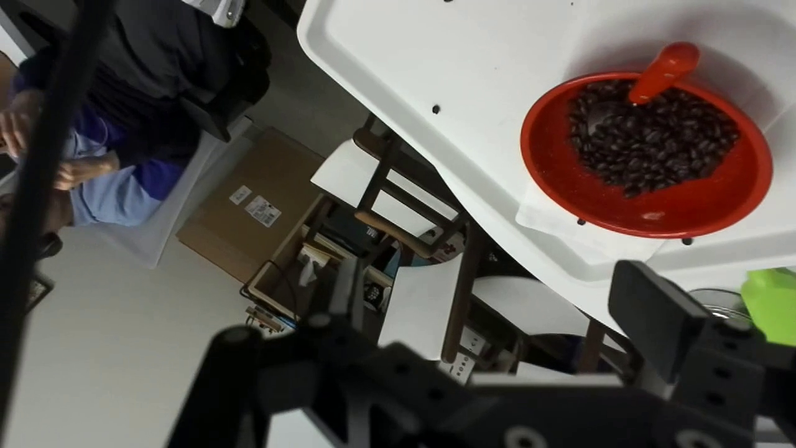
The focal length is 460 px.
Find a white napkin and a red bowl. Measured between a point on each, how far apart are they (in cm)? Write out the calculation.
White napkin: pixel (543, 216), depth ≈ 48.9 cm
Red bowl: pixel (686, 210), depth ≈ 33.8 cm
Gap across the image ≈ 5.8 cm
Depth gap = 48.9 - 33.8 = 15.1 cm
Straight-line distance = sqrt(gap across the image^2 + depth gap^2) = sqrt(5.8^2 + 15.1^2) = 16.2 cm
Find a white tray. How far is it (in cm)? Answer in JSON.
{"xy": [471, 56], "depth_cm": 40.3}
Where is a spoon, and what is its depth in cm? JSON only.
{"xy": [675, 63], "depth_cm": 25.2}
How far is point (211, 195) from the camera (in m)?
1.986
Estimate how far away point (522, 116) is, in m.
0.427
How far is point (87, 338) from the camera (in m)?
1.746
